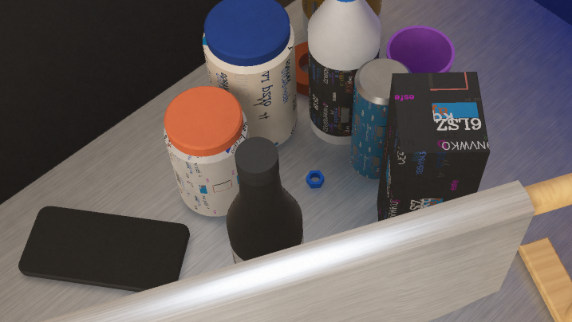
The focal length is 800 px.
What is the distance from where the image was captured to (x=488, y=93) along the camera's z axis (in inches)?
33.80

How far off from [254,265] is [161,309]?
5.5 centimetres

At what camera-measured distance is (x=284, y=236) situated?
60.9 centimetres

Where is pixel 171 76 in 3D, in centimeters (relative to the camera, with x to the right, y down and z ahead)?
(-20.8, -15.3, 145.6)

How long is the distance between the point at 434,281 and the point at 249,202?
154mm

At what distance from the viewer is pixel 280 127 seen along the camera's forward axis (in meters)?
0.801

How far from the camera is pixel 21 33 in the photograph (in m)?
1.146

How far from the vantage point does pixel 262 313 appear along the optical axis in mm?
452

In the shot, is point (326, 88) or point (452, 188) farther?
point (326, 88)

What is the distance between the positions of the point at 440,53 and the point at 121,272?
377 millimetres

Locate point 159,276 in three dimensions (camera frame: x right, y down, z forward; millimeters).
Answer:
(-118, 107, 749)

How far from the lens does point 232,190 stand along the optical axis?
0.753 metres

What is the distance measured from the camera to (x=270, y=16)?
726mm

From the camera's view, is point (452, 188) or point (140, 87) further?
point (140, 87)

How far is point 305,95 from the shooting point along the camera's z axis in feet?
2.840

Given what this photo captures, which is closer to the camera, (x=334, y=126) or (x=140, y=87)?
(x=334, y=126)

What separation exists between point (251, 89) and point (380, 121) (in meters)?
0.122
